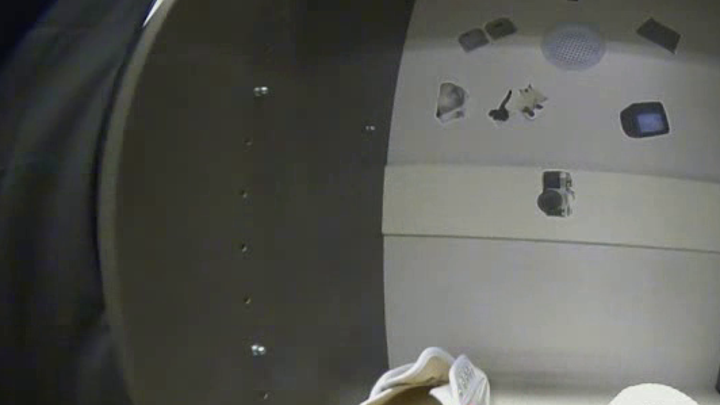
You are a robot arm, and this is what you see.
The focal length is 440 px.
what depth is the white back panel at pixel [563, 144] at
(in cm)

Approximately 36.3 centimetres.

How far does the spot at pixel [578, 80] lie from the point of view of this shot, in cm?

I'd estimate 36.6 centimetres.

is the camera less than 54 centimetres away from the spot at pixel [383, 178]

yes

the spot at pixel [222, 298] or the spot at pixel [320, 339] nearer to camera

The nearer one is the spot at pixel [222, 298].

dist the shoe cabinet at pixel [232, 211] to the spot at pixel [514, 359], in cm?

I'd say 29.8 centimetres.

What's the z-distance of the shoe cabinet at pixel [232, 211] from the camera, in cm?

The shoe cabinet at pixel [232, 211] sits about 23.2 centimetres away.

